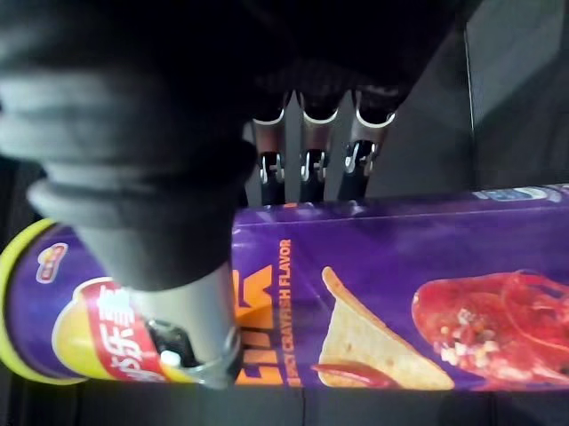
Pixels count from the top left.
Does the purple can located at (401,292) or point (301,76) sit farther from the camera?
The purple can located at (401,292) is further.

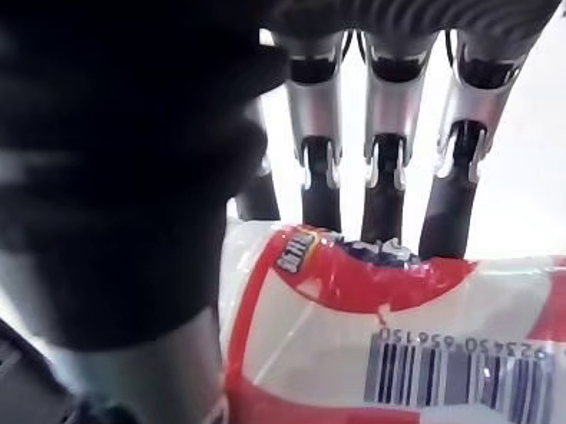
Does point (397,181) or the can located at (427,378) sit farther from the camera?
Point (397,181) is further.

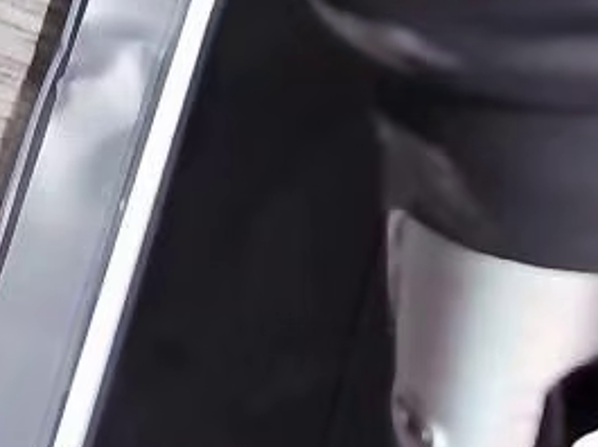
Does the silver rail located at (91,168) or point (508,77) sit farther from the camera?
The silver rail located at (91,168) is further.

